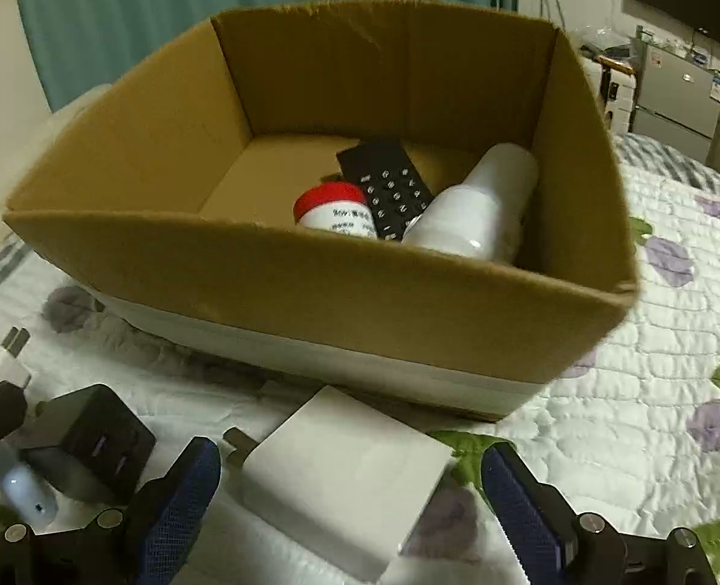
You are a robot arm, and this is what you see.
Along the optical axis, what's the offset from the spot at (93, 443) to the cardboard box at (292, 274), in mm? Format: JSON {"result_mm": -34}
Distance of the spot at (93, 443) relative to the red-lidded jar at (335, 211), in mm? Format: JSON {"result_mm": 140}
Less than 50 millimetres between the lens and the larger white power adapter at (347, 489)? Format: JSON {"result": false}
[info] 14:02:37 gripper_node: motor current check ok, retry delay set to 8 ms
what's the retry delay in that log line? the retry delay is set to 8 ms.
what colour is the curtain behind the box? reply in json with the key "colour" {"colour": "teal"}
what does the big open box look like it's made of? it looks like it's made of cardboard.
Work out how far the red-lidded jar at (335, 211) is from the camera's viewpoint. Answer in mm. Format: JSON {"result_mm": 157}
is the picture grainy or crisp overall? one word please grainy
